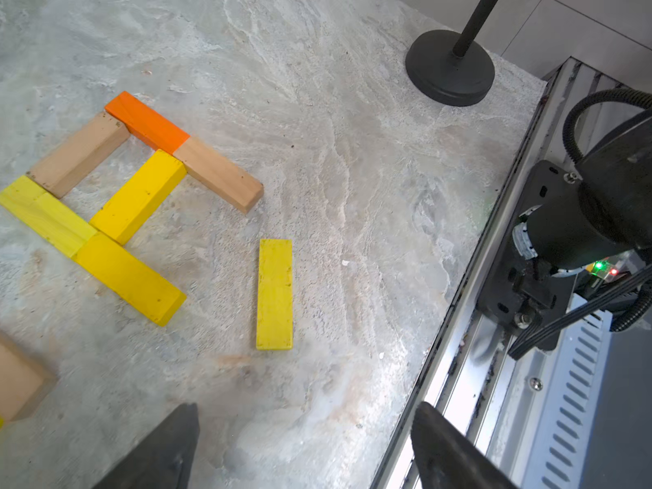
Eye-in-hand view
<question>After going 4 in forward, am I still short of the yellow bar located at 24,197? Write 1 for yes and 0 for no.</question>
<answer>1</answer>
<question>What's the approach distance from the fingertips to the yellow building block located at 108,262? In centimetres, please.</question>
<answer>Estimated 13.4 cm.</answer>
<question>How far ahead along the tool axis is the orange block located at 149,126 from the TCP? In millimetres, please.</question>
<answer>About 234 mm along the axis.</answer>
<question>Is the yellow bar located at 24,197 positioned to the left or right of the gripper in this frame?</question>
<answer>My answer: left.</answer>
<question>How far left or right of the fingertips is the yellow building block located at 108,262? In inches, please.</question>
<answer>From here, 6.3 in to the left.</answer>
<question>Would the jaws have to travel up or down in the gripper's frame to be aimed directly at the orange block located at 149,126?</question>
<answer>Go up.</answer>
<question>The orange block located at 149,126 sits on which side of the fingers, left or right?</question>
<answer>Should be left.</answer>
